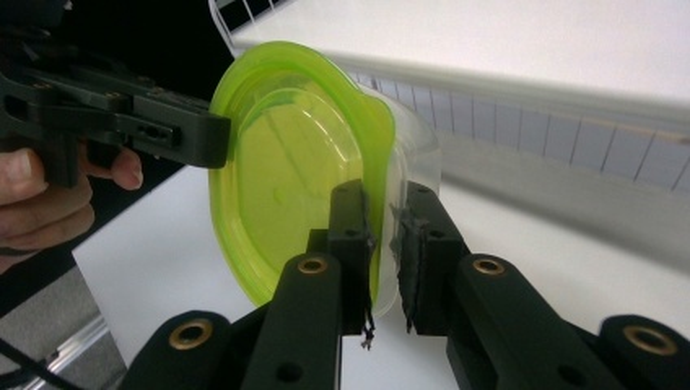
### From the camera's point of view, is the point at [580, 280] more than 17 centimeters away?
Yes.

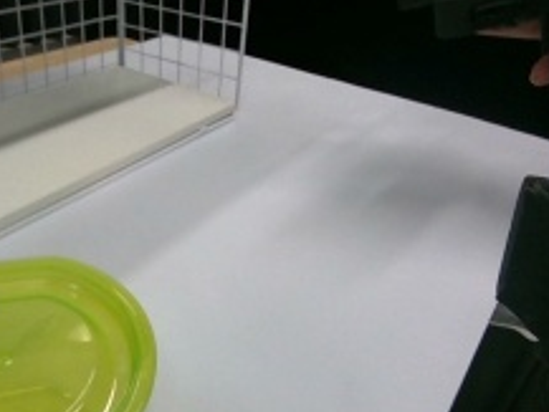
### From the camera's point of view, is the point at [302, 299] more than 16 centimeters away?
Yes.

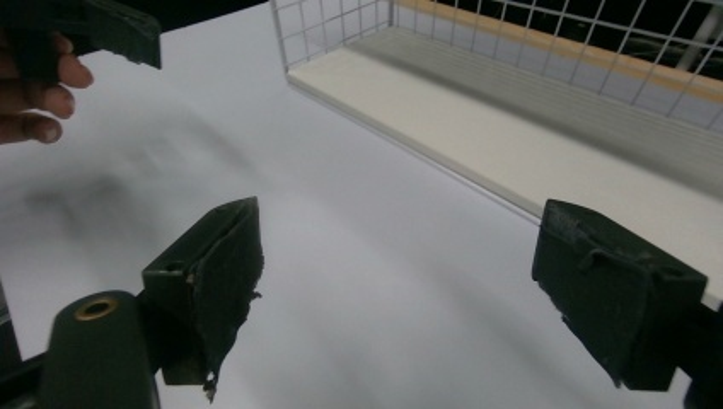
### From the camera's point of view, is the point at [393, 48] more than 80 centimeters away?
No.

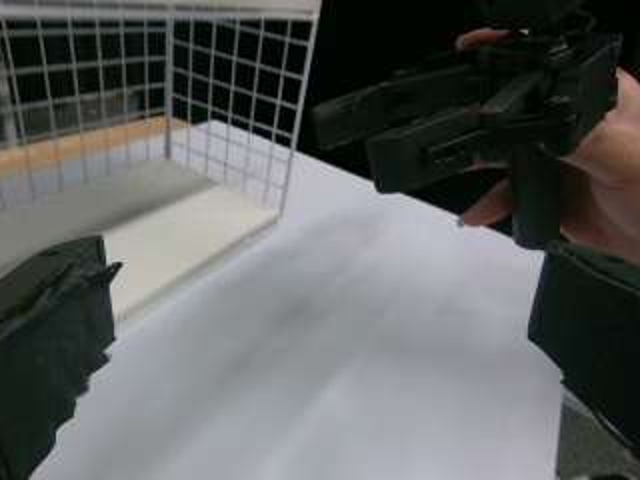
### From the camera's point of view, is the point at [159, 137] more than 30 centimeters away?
Yes.

